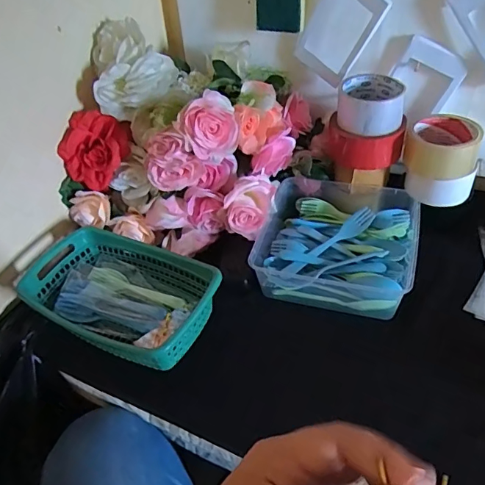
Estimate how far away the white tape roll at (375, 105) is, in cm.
62.2
